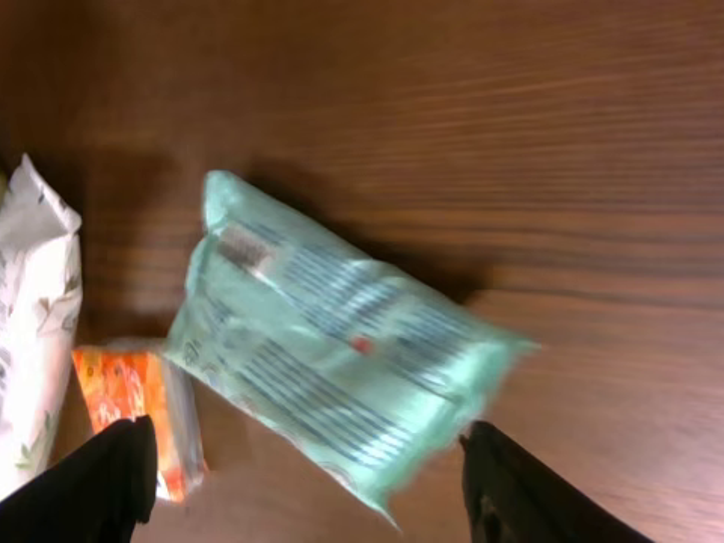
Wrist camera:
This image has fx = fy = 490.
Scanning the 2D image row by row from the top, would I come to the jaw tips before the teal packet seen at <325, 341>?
no
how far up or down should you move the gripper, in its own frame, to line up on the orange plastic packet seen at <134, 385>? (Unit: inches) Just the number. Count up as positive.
-2.6
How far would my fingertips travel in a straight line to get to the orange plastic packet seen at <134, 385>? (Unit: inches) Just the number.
5.6
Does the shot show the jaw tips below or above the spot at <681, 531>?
above
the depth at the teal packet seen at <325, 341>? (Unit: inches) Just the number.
6.5
